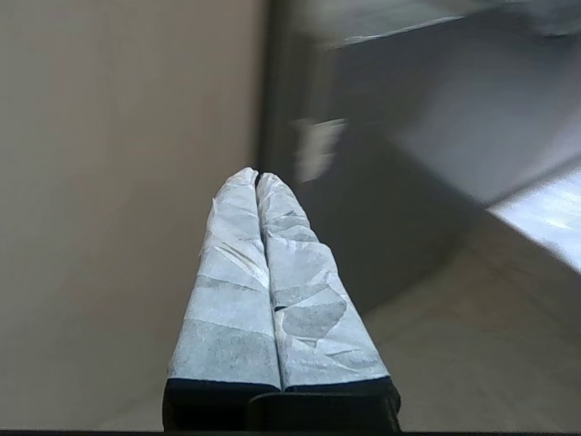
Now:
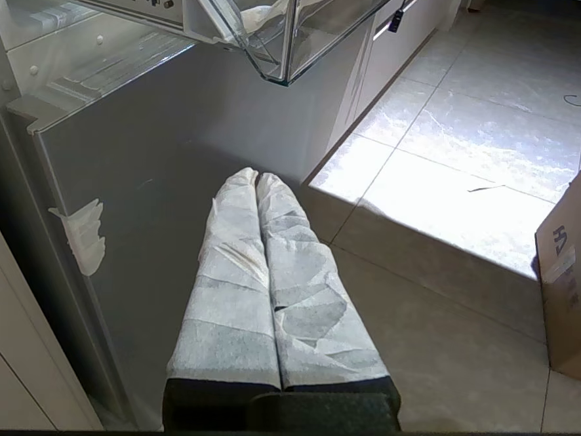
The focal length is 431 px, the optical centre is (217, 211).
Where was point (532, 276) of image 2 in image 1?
out of view
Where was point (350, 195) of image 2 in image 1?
[536, 232]
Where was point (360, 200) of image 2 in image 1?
[547, 241]
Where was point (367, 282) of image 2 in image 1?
[530, 321]
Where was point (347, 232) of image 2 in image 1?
[520, 267]
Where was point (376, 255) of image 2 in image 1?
[549, 299]
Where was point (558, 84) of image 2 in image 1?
out of view
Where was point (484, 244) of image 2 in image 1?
out of view
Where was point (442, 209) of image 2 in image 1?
out of view
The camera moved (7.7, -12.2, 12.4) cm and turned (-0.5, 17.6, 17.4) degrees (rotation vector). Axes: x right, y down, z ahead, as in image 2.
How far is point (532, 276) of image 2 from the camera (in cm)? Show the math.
In image 1: out of view, so can't triangulate
Estimated depth ≈ 121.2 cm
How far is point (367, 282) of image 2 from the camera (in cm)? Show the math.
In image 1: (530, 321)
Lens distortion: small
With the camera's turn undone = (530, 321) rotated by (0.5, -17.6, -17.4) degrees = (376, 235)
Parallax in y = 235 - 282 = -47 px
Pixels from centre = 235 - 211 = 24 px
Depth = (focal length * move down - pixels from centre * move ahead) / parallax = (431 * (-12.2) - 24 * 12.4) / (-47) = (-5258.2 - 297.6) / (-47) = -5555.8 / (-47) = 118.2 cm
